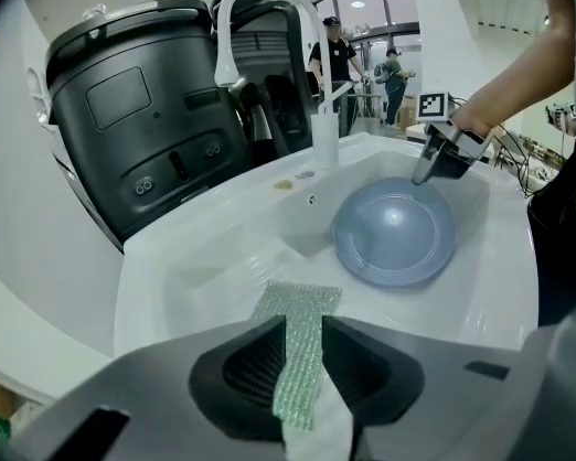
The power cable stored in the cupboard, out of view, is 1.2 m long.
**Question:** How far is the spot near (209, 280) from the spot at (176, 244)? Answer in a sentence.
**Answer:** The distance separating the spot near (209, 280) and the spot at (176, 244) is roughly 0.080 meters.

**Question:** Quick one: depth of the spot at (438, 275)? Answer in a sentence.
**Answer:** The spot at (438, 275) lies at roughly 0.255 meters from the camera.

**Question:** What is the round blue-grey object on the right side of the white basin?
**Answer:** A plate or shallow dish

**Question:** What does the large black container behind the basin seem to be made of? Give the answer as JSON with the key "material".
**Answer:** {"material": "plastic"}

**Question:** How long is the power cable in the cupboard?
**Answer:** The power cable in the cupboard is 1.2 m long.

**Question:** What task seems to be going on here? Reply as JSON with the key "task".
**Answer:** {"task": "washing dishes in a sink"}

